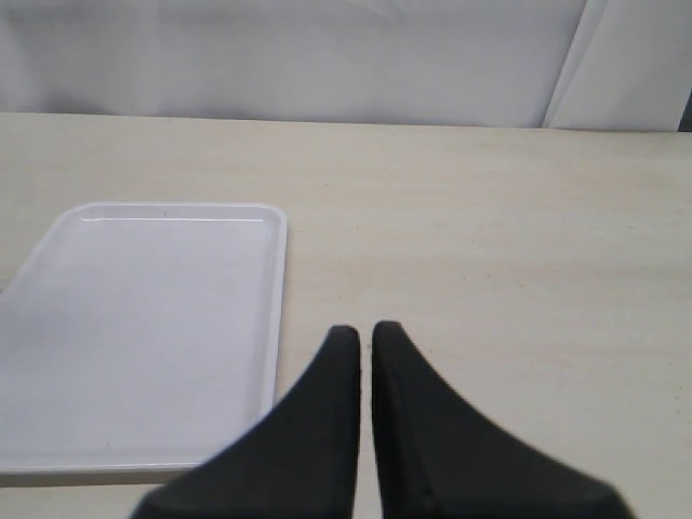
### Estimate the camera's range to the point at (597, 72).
65.6 cm

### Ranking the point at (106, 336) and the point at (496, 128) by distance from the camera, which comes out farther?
the point at (496, 128)

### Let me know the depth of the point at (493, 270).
45.6 cm

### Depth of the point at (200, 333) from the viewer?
38.0 cm

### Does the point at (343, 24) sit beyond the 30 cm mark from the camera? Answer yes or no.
yes

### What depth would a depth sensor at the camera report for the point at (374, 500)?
29.0 cm

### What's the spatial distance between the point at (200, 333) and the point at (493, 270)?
24.5 cm

